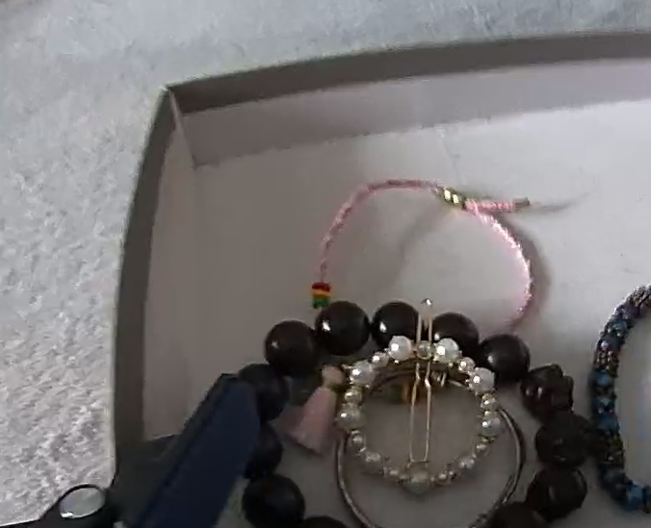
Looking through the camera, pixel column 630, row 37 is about 22.0 centimetres away.
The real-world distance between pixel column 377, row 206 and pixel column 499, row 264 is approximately 4.8 centimetres.
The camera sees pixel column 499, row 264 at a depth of 18.2 centimetres.
